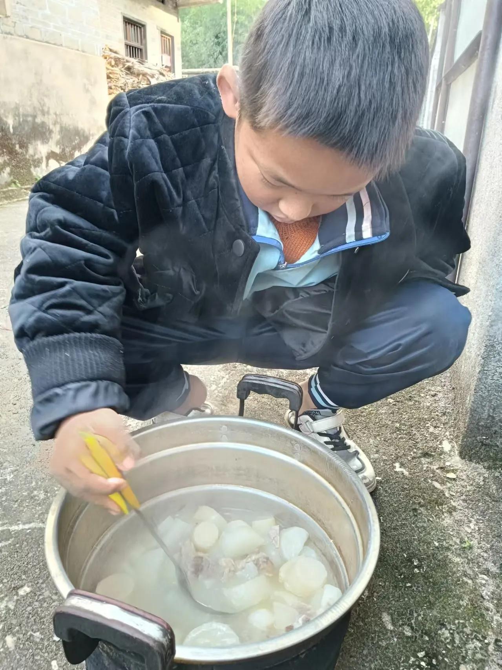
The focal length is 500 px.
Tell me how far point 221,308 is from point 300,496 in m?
0.45

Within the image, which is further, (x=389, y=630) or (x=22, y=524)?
(x=22, y=524)

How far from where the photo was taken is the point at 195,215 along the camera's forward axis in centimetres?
96

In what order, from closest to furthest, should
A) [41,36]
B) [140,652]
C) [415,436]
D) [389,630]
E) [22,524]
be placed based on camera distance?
[140,652], [389,630], [22,524], [415,436], [41,36]

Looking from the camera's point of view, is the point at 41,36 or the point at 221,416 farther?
the point at 41,36

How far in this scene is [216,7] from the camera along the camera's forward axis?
1919 cm

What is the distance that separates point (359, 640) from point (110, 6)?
10115 millimetres

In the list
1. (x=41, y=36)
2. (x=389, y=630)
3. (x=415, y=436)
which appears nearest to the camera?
(x=389, y=630)

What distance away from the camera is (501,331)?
120 cm

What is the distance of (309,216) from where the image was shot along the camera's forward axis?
0.90 meters

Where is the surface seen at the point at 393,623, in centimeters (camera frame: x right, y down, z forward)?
(26, 53, 93)

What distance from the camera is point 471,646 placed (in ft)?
2.93

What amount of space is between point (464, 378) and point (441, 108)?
278 centimetres

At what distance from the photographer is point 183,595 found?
974 mm

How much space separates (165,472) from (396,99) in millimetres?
839

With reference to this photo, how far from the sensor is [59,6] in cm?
615

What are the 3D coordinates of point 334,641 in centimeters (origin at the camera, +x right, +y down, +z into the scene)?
(11, 41, 67)

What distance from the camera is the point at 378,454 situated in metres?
1.36

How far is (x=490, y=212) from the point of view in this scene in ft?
4.24

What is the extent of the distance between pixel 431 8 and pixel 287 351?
563cm

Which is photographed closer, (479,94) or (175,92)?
(175,92)

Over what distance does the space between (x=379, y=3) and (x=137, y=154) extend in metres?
0.45

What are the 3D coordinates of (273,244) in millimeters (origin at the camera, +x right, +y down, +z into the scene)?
(44, -176, 975)
